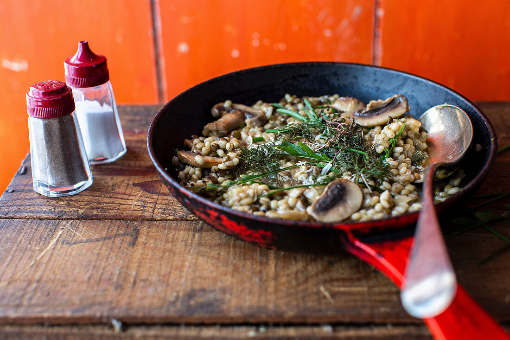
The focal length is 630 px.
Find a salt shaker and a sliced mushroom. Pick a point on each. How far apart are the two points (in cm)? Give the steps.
Salt shaker: pixel (95, 105), depth ~ 53.5 cm
Sliced mushroom: pixel (245, 109), depth ~ 56.3 cm
Gap in the image plane ~ 12.7 cm
Depth gap = 56.3 - 53.5 = 2.8 cm
Distance = sqrt(gap in the image plane**2 + depth gap**2) = sqrt(12.7**2 + 2.8**2) = 13.0 cm
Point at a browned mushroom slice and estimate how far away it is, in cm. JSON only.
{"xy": [382, 111], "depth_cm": 52.2}
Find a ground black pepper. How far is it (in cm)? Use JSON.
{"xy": [56, 151], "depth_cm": 48.3}
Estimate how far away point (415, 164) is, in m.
0.487
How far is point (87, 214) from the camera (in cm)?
48.0
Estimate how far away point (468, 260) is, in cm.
42.6
